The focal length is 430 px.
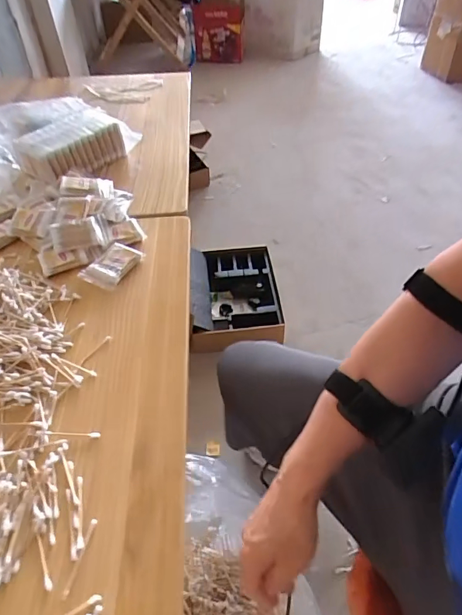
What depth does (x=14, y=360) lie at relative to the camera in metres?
0.58

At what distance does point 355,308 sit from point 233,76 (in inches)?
69.04

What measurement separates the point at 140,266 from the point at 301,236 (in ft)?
3.27

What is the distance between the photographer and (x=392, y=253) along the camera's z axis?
5.120 feet

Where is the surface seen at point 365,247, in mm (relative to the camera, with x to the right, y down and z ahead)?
(491, -219, 1572)

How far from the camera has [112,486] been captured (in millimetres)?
470

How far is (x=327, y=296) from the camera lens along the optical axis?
56.60 inches

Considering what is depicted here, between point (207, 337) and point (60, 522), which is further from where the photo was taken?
point (207, 337)

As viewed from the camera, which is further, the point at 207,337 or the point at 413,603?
the point at 207,337

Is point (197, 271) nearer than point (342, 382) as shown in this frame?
No

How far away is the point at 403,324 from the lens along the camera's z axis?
36.4cm

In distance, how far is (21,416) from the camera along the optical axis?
20.92 inches

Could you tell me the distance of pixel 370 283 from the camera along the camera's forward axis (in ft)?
4.83

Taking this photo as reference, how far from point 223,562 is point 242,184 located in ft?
4.69

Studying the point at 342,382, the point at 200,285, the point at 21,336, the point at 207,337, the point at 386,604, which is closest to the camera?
the point at 342,382

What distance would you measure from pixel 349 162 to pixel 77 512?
68.97 inches

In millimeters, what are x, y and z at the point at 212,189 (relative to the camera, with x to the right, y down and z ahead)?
(-75, -493, 1791)

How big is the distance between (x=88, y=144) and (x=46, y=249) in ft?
1.00

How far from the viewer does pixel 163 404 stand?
1.778ft

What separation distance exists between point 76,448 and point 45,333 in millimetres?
189

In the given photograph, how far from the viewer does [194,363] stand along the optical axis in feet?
4.00

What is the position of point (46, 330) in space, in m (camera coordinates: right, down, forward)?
(-0.264, 0.033, 0.625)

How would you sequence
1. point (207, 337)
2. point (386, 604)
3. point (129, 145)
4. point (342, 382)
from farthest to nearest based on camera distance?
1. point (207, 337)
2. point (129, 145)
3. point (386, 604)
4. point (342, 382)
